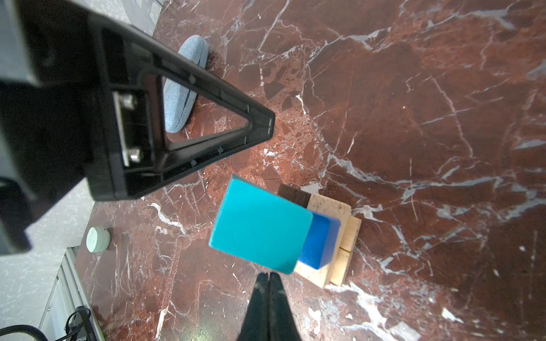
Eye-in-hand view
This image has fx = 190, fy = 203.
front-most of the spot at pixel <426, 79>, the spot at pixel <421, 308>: spot at pixel <421, 308>
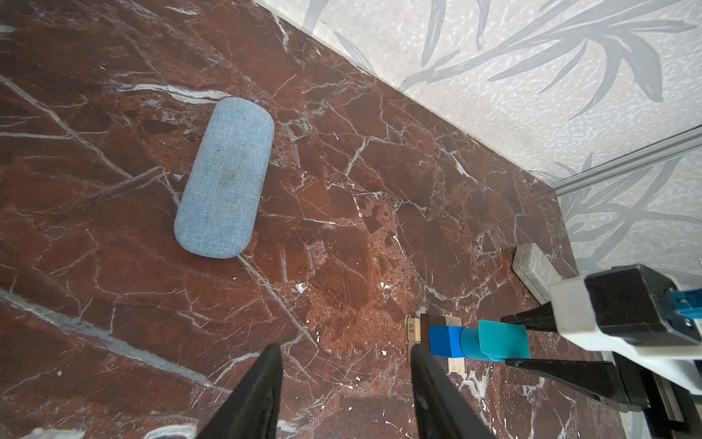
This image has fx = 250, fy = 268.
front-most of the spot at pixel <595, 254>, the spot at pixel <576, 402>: spot at pixel <576, 402>
